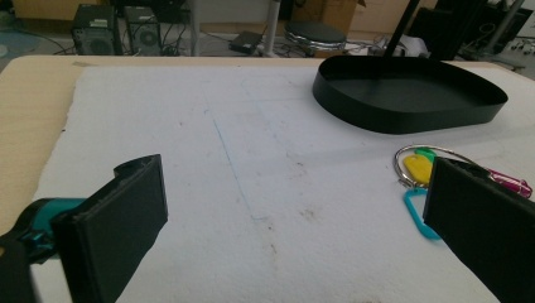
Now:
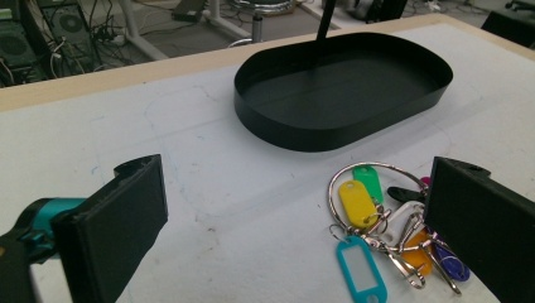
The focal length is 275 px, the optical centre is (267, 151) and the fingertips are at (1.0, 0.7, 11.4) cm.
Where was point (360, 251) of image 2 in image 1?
[424, 199]
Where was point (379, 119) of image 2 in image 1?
[439, 116]
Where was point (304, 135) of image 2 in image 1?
[376, 115]
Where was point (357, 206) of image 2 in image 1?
[422, 171]
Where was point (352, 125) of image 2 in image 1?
[418, 114]
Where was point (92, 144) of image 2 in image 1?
[203, 96]
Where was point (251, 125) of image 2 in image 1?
[328, 105]
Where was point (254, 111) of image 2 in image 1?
[335, 90]
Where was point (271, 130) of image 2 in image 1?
[348, 109]
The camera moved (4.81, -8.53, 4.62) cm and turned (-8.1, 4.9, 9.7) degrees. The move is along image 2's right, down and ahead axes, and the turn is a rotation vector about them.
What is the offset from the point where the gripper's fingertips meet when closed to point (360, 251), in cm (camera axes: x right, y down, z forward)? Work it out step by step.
In image 1: (424, 199)
Lens distortion: small
Corrected for the turn = (424, 199) rotated by (8.1, -4.9, -9.7) degrees = (395, 135)
Disparity in y = 135 − 251 = -116 px
Pixels from centre = 135 − 151 = -16 px
Depth = (focal length × move down − pixels from centre × move ahead) ÷ disparity = (275 × (-8.53) − (-16) × 4.62) ÷ (-116) = (-2345.75 − (-73.92)) ÷ (-116) = -2271.83 ÷ (-116) = 19.6 cm
Right of the camera = (x − centre x) × depth ÷ focal length = (360 − 267) × 19.6 ÷ 275 = 6.6 cm
Down from the camera = (y − centre y) × depth ÷ focal length = (251 − 151) × 19.6 ÷ 275 = 7.1 cm
Offset = (right, down, depth) − fingertips = (6.6, 7.1, 19.6) − (1.0, 0.7, 11.4) = (5.6, 6.4, 8.2) cm
Would the fingertips close on that exact spot? no
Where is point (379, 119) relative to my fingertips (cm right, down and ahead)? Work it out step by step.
In image 1: (439, 116)
Lens distortion: small
Corrected for the turn = (439, 116) rotated by (8.1, -4.9, -9.7) degrees = (402, 52)
Disparity in y = 52 − 119 = -67 px
Pixels from centre = 52 − 151 = -99 px
Depth = (focal length × move down − pixels from centre × move ahead) ÷ disparity = (275 × (-8.53) − (-99) × 4.62) ÷ (-67) = (-2345.75 − (-457.38)) ÷ (-67) = -1888.37 ÷ (-67) = 28.2 cm
Right of the camera = (x − centre x) × depth ÷ focal length = (379 − 267) × 28.2 ÷ 275 = 11.5 cm
Down from the camera = (y − centre y) × depth ÷ focal length = (119 − 151) × 28.2 ÷ 275 = -3.3 cm
Offset = (right, down, depth) − fingertips = (11.5, -3.3, 28.2) − (1.0, 0.7, 11.4) = (10.5, -4.0, 16.8) cm
Would the fingertips close on that exact spot? no
